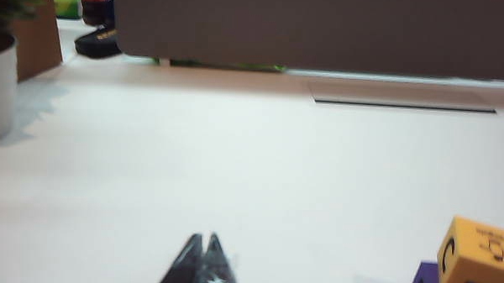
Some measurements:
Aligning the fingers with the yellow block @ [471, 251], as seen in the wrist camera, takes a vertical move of 18 centimeters down.
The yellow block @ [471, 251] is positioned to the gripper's right.
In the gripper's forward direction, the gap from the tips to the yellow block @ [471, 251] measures 14 centimeters.
